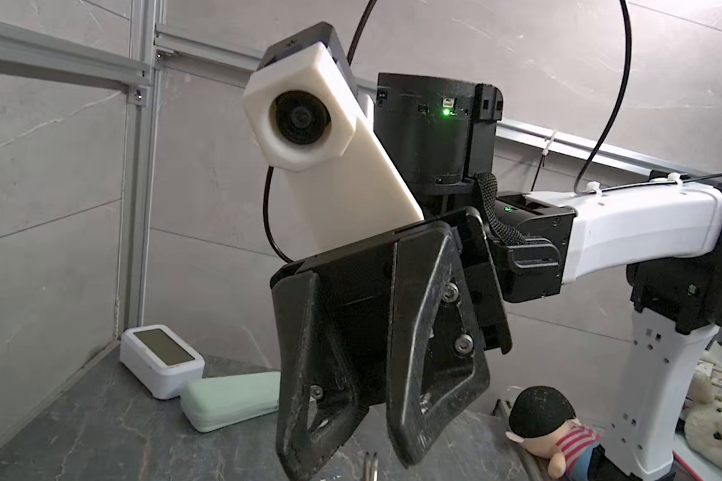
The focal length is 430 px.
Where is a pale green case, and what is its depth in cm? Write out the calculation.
Location: (221, 401)
Endpoints: (228, 375), (233, 422)
Size in pixels = √((233 − 228)² + (422 − 375)²) = 47 px
Actual size ≈ 6.7 cm
Distance = focal length × actual size ÷ size in pixels = 430 × 6.7 ÷ 47 = 61.3 cm
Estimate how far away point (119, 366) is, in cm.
68.1
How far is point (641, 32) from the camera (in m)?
0.68
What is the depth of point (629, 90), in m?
0.70
